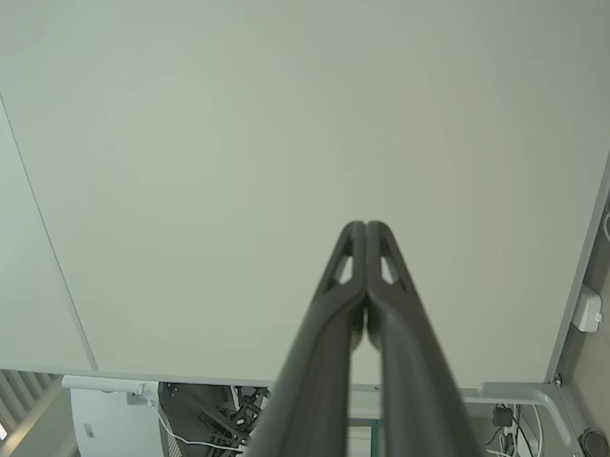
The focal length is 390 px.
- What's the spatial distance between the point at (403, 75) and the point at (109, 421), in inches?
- 49.6 in
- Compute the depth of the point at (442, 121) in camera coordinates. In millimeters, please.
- 671 mm
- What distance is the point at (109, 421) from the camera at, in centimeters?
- 125.1 cm
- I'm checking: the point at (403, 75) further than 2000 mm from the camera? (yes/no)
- no
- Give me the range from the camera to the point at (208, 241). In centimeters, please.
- 88.3 cm
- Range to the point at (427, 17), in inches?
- 23.6 in
